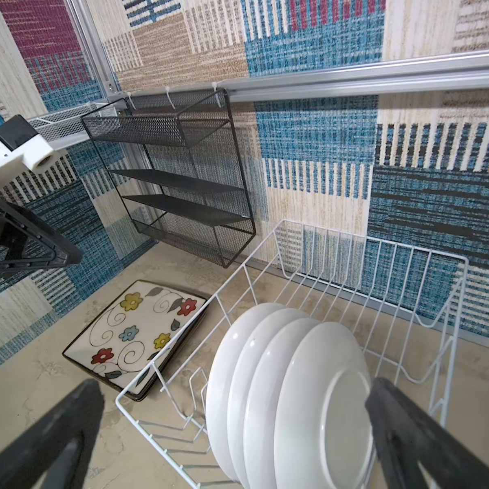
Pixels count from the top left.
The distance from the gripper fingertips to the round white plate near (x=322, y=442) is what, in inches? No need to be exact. 9 inches
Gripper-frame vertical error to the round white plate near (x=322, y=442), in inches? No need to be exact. down by 7 inches
